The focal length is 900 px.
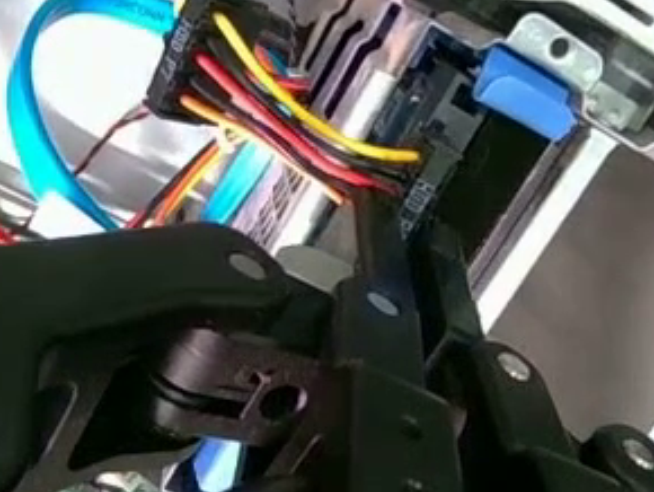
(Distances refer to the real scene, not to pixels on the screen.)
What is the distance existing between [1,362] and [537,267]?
23.4cm

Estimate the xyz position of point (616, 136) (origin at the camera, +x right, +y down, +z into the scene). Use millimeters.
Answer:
(51, -19, 158)

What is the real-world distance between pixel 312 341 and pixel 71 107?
20.7 cm

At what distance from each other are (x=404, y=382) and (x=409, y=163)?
0.066 metres

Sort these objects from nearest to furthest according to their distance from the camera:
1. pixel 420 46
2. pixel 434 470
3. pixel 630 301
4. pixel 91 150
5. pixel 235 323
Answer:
pixel 434 470, pixel 235 323, pixel 420 46, pixel 630 301, pixel 91 150

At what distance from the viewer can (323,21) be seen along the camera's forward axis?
0.252 meters

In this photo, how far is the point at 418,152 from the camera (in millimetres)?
160

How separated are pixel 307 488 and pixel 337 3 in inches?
7.46

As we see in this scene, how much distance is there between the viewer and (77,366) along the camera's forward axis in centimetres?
9.1

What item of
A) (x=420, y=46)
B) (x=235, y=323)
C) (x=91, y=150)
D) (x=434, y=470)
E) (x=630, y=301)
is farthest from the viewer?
(x=91, y=150)

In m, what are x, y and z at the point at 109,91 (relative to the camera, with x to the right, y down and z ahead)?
(-0.072, -0.051, 0.299)

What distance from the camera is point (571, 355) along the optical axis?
25.0 centimetres

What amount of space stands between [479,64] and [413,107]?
0.58 inches

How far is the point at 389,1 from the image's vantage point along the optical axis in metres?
0.196

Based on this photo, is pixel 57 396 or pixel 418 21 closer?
pixel 57 396

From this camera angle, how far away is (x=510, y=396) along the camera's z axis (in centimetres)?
11.7

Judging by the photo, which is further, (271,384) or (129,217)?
(129,217)

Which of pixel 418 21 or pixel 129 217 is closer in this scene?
pixel 418 21

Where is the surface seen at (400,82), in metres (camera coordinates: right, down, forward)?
(0.013, -0.029, 0.162)

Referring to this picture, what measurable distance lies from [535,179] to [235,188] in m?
0.092

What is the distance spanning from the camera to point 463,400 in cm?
12.1

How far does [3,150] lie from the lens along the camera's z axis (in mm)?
303

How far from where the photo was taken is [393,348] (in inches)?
4.50
